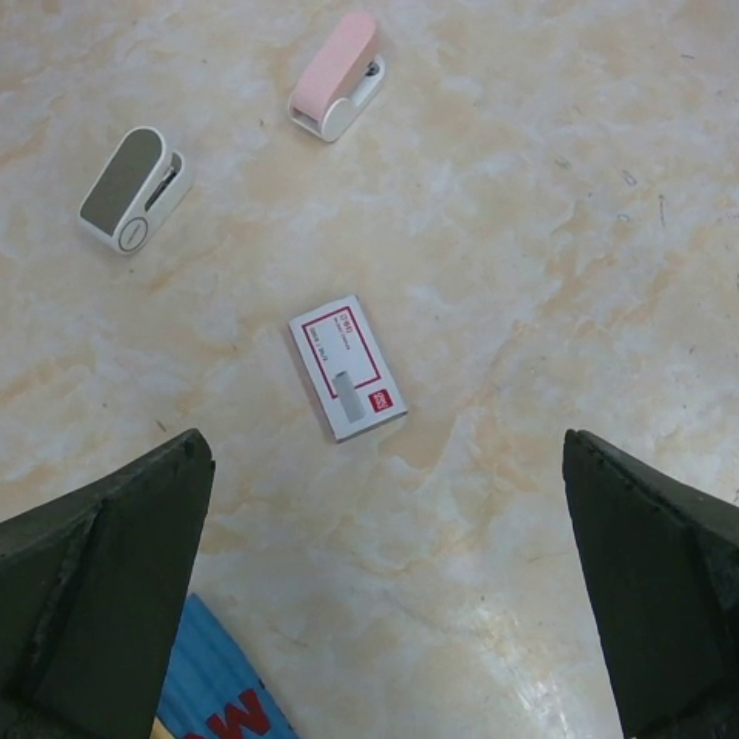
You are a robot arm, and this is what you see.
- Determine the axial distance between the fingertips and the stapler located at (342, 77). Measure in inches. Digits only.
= 9.7
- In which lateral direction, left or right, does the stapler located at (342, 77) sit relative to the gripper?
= left
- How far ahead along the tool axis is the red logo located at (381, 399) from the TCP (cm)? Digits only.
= 10.0
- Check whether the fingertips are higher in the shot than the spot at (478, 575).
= yes
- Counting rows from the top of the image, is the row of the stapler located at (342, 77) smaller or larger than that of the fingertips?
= smaller
